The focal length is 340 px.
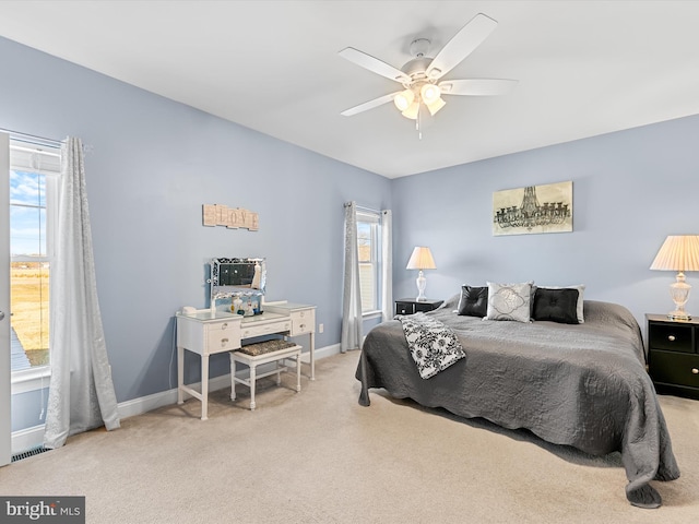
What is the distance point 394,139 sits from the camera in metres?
3.86

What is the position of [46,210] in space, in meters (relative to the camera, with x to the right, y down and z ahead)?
(-2.10, -0.36, 2.39)

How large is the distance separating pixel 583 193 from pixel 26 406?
5304 mm

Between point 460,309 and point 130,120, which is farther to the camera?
point 460,309

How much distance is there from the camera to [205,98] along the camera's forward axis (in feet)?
9.61

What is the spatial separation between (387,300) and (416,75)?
364cm

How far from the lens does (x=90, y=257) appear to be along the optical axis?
7.84 ft

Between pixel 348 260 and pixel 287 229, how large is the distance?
1.01 m

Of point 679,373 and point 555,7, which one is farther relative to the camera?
point 679,373

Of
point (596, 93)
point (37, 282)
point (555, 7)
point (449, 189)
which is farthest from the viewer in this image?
point (449, 189)

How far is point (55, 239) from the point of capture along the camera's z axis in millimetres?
2406

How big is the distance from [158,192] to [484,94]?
102 inches

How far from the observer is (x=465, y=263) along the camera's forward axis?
4.76 metres

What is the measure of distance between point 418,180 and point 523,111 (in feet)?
7.09

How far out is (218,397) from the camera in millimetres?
3074

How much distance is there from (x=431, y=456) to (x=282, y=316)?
1794 mm

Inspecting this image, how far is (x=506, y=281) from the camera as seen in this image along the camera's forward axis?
4.41 m

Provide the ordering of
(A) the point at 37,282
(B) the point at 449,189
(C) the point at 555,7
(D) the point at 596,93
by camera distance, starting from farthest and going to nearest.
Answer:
1. (B) the point at 449,189
2. (D) the point at 596,93
3. (A) the point at 37,282
4. (C) the point at 555,7

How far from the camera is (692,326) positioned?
2982mm

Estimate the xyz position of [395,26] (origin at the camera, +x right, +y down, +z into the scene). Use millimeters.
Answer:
(273, -1384, 2025)

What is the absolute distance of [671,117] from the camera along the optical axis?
3.34 m

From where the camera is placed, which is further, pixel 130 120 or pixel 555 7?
pixel 130 120

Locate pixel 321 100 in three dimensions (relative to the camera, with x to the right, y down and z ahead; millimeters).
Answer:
(-239, -1385, 2961)
